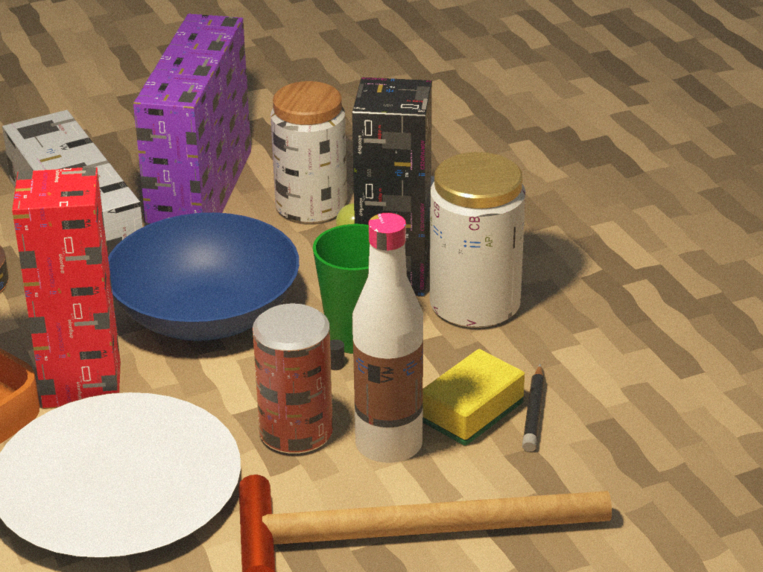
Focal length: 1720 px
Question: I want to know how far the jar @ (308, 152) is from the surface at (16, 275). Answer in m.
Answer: 0.3 m.

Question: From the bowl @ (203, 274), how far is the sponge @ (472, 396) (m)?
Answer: 0.4 m.

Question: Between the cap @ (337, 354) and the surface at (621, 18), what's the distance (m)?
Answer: 0.8 m.

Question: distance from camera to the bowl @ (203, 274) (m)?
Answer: 1.7 m.

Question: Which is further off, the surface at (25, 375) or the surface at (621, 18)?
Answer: The surface at (621, 18).

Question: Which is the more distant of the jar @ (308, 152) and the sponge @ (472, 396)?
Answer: The jar.

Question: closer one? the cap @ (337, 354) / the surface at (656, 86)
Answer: The cap @ (337, 354).

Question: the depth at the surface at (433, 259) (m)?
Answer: 1.7 m.

